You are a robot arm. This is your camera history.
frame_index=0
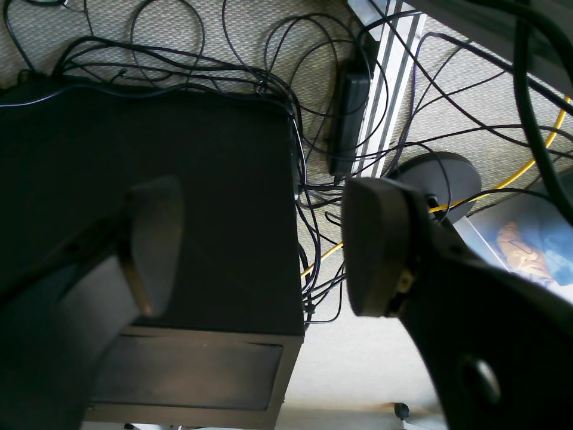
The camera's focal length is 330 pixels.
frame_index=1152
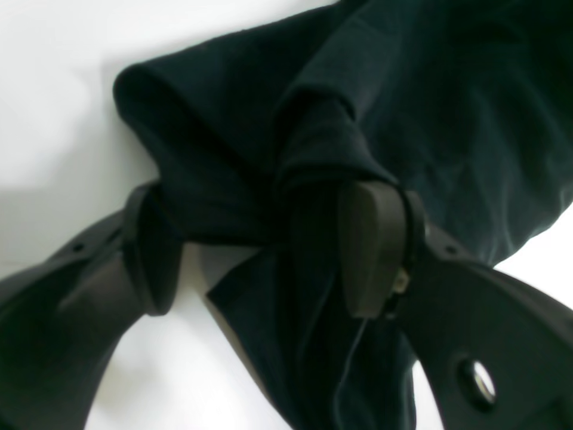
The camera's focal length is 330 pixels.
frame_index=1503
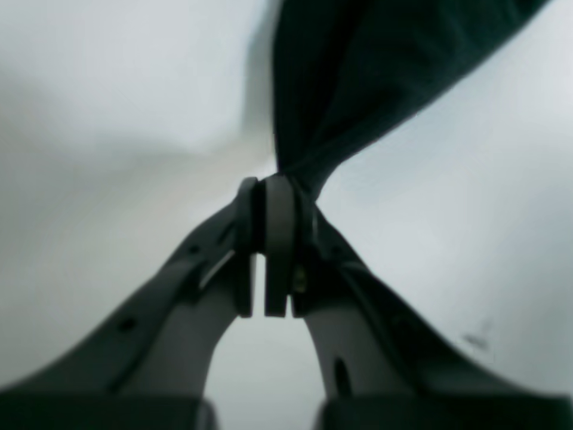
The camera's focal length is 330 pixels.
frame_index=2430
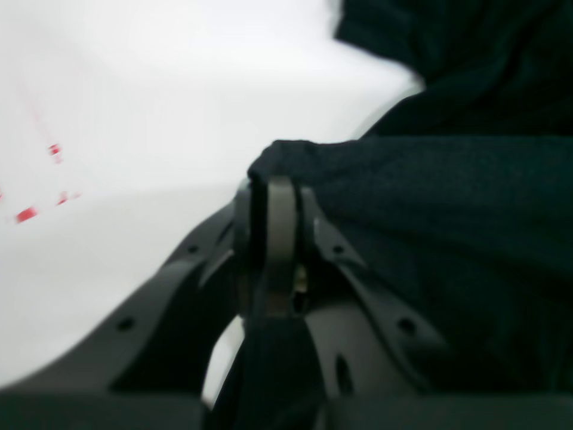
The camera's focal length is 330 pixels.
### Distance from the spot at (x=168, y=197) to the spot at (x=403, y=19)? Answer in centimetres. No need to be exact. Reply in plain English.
Around 19 cm, point to point.

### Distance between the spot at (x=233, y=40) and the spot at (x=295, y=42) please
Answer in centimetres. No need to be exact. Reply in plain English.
Around 4 cm.

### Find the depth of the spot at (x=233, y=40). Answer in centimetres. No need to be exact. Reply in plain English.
Depth: 21 cm.

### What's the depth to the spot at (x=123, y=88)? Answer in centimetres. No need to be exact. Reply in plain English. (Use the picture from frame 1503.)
Somewhere near 18 cm.

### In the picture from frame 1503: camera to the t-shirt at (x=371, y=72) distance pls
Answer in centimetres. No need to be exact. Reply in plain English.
Estimated at 15 cm.

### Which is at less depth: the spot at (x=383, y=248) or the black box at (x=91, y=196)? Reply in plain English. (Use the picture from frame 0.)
The spot at (x=383, y=248) is nearer the lens.

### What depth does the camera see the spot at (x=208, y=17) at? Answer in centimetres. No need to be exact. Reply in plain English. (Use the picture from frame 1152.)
12 cm.

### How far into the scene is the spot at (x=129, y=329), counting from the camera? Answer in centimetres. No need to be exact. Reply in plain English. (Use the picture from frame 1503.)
Roughly 6 cm from the viewpoint.

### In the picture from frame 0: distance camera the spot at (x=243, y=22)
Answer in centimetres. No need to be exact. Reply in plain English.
It's 55 cm away.

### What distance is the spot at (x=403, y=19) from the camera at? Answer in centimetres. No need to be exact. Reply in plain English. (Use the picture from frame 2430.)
Close to 18 cm.

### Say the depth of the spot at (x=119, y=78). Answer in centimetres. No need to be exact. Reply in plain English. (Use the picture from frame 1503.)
Around 18 cm.

